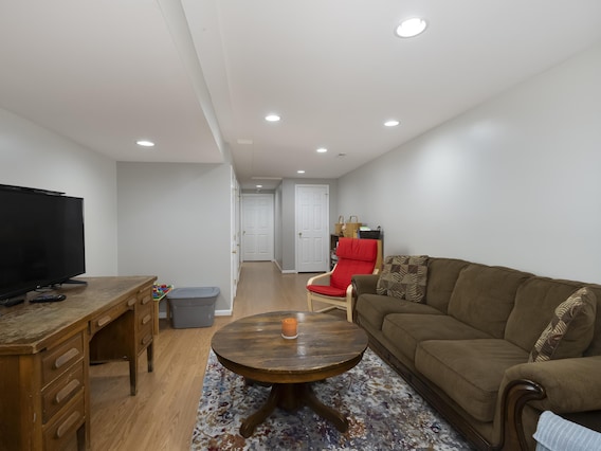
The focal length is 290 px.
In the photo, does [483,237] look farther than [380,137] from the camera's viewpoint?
No

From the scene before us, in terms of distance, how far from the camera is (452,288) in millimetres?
2662

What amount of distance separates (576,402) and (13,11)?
2.63m

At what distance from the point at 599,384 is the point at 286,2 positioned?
2152 mm

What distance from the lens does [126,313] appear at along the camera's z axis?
199 cm

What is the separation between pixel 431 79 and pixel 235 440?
2692 millimetres

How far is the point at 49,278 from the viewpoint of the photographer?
1.73 metres

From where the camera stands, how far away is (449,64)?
75.8 inches

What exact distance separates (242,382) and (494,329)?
1903 millimetres

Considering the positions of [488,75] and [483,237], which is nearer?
[488,75]

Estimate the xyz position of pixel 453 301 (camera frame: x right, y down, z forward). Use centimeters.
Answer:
(133, 66, 255)

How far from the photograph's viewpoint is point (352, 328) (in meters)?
2.09

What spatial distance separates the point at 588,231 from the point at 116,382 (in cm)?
347

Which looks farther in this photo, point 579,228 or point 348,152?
point 348,152

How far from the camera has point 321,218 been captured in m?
6.94

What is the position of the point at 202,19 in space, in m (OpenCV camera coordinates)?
(-0.50, -1.05, 1.44)

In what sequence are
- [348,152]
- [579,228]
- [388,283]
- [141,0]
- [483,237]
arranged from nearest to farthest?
[141,0]
[579,228]
[483,237]
[388,283]
[348,152]

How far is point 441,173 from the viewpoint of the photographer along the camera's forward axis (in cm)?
312

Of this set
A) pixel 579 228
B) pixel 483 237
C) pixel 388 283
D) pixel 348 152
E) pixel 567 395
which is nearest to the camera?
pixel 567 395

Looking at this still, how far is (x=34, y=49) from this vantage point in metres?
1.21

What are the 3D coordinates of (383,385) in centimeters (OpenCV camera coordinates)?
(63, 123, 222)

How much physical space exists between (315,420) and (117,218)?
127 inches

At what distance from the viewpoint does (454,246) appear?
297cm
